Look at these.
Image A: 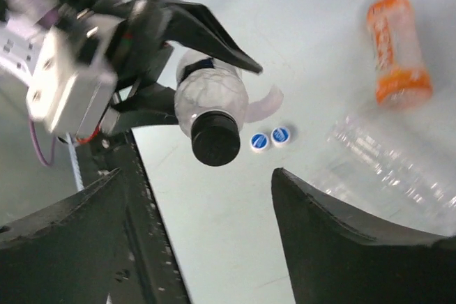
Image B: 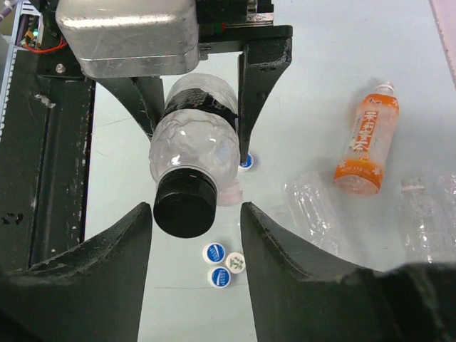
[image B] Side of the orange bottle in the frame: right.
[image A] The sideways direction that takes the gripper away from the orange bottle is left.
